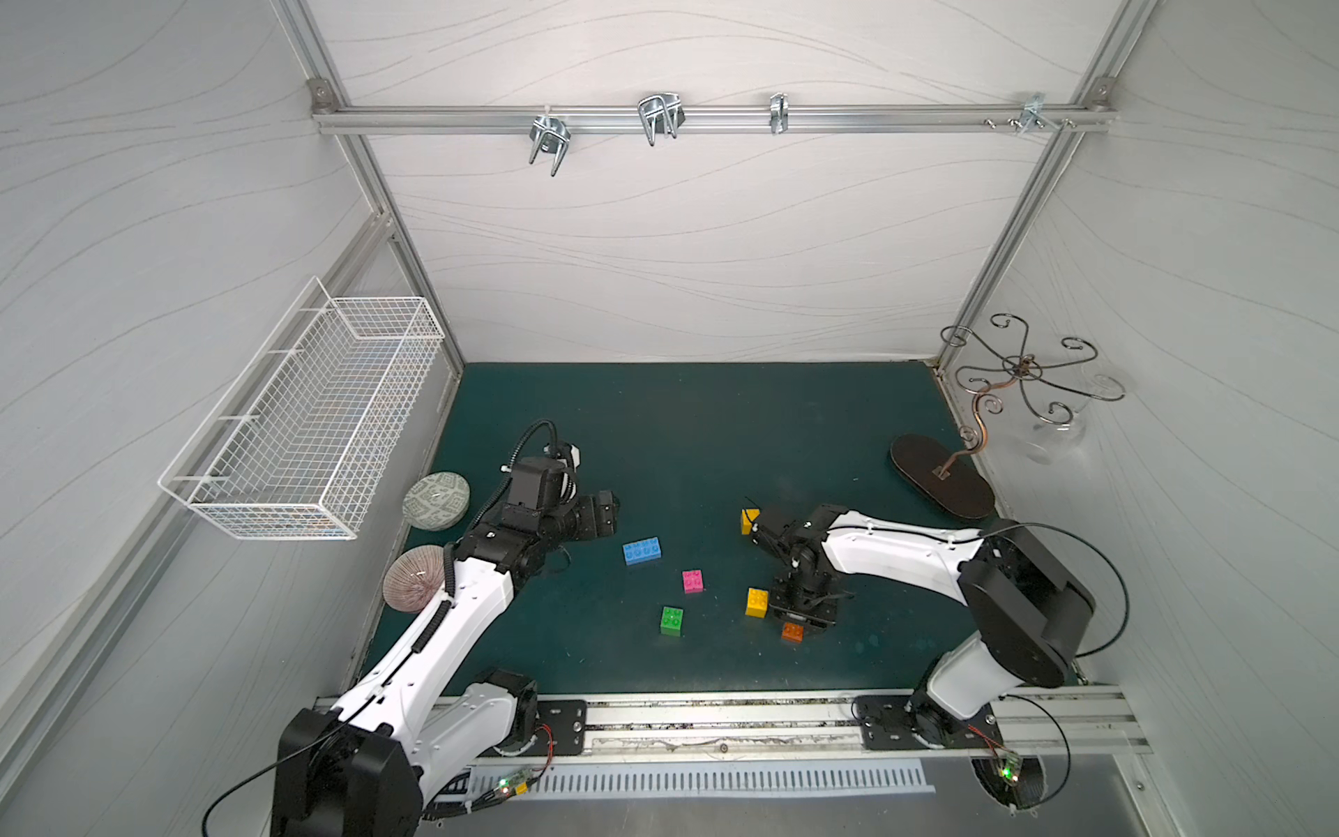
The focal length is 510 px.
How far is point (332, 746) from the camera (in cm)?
42.9
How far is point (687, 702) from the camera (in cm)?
78.3
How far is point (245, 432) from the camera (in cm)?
61.8
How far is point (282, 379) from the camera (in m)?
0.679
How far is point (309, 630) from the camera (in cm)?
76.0
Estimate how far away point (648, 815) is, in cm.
68.8
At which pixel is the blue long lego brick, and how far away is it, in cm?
(637, 552), 91.6 cm
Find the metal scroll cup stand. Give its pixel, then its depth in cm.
(992, 380), 81.4 cm
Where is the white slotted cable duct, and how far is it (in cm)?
(478, 781), 71.0 cm
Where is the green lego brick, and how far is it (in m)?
(672, 618), 0.818 m
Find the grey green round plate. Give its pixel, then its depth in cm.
(434, 501), 97.7 cm
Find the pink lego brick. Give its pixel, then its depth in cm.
(693, 579), 88.1 cm
